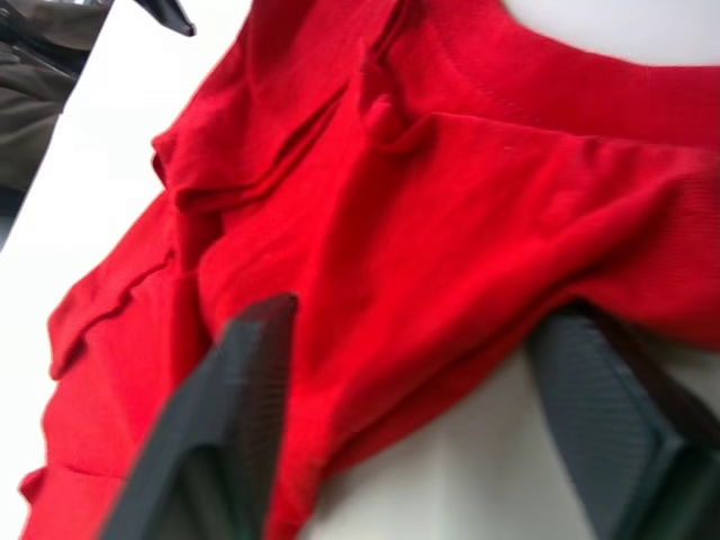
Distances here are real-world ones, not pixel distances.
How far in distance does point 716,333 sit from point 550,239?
0.098ft

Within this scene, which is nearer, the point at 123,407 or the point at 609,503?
the point at 609,503

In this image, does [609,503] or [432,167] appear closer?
[609,503]

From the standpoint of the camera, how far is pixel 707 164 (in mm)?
69

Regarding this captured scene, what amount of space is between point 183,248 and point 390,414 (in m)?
0.117

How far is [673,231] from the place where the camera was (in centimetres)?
7.1

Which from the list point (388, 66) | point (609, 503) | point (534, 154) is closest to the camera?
point (609, 503)

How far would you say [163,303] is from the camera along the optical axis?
178 mm

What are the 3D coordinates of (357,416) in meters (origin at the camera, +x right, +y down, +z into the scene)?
(-0.001, 0.031, 0.091)

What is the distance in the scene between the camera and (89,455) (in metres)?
0.181

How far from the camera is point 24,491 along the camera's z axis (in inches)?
7.72

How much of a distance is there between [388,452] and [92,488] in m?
0.138

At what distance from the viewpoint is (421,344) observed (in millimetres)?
85

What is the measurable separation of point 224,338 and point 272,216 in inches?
3.70

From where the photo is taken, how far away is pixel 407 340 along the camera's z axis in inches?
3.50

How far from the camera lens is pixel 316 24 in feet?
0.584

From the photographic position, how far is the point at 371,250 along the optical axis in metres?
0.111

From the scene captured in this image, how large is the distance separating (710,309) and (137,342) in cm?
19.4

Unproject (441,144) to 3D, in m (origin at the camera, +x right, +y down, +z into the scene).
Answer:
(0.020, -0.031, 0.111)

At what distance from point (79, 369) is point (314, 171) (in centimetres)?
15.7

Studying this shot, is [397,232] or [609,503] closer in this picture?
[609,503]

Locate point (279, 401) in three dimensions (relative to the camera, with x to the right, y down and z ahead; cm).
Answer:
(-1.4, 2.3, 7.8)

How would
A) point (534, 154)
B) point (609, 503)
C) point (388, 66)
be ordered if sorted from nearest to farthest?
point (609, 503) < point (534, 154) < point (388, 66)
